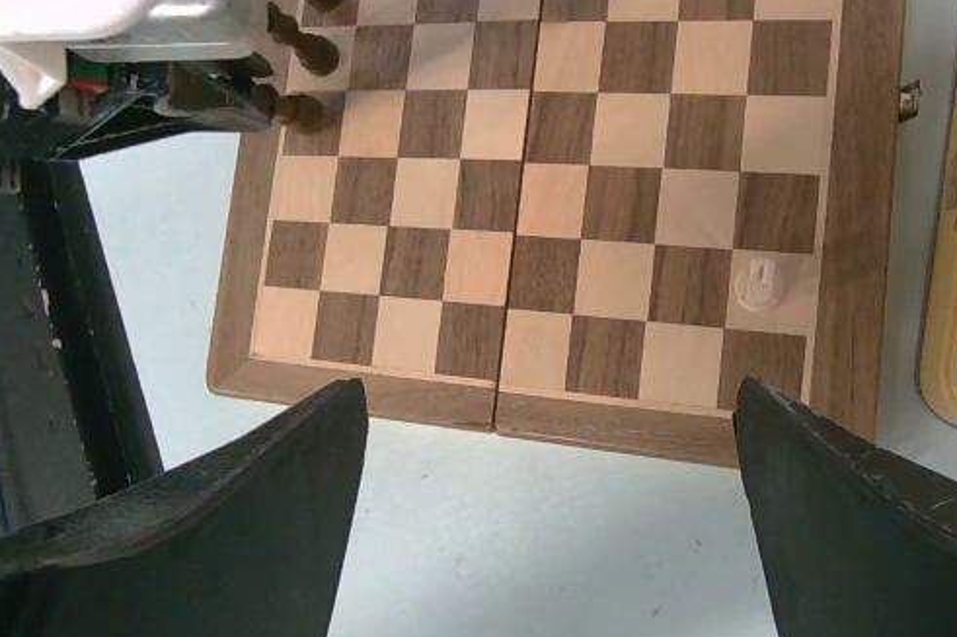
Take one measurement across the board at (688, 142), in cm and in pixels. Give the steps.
True span ≈ 23.2 cm
Opposite edges: (336, 119), (891, 156)
Apparent span = √((891 - 336)² + (156 - 119)²) = 556 px
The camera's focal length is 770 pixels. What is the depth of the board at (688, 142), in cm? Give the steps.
Distance from the camera = focal length × true span / apparent span = 770 × 23.2 / 556 = 32.1 cm
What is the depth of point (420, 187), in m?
0.33
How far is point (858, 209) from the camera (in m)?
0.28
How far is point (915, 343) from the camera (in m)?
0.29
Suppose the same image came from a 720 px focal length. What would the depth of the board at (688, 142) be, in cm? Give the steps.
Distance from the camera = focal length × true span / apparent span = 720 × 23.2 / 556 = 30.0 cm
